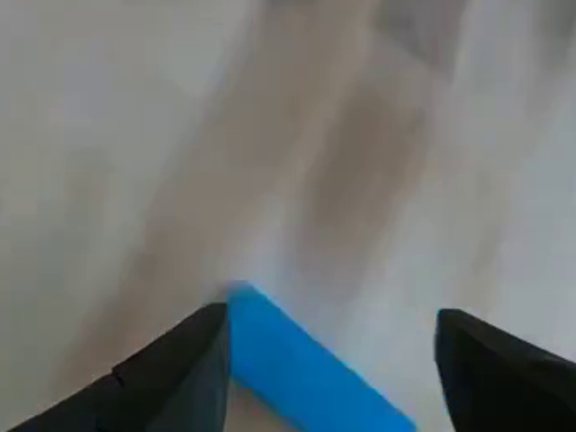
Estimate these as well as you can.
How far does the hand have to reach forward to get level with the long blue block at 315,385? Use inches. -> 1.9 inches
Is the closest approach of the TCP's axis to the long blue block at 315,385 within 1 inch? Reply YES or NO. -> NO
